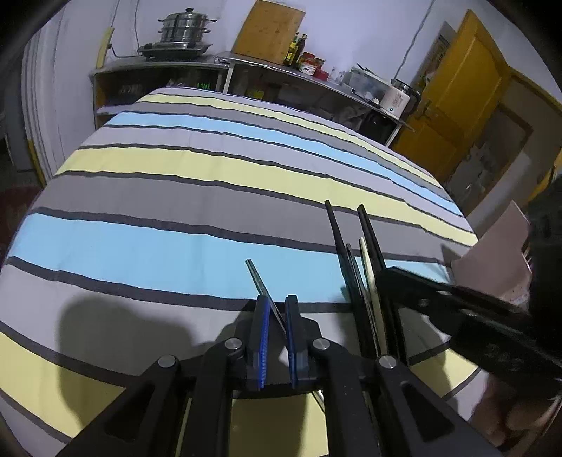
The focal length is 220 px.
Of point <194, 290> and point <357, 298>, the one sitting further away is point <357, 298>.
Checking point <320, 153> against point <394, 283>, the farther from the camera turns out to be point <320, 153>.
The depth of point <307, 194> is 8.2 inches.
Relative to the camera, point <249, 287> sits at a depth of 5.2 inches.
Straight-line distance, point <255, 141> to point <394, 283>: 8.7 inches.
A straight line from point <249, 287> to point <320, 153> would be 8.8 inches long.
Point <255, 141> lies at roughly 9.6 inches from the camera.
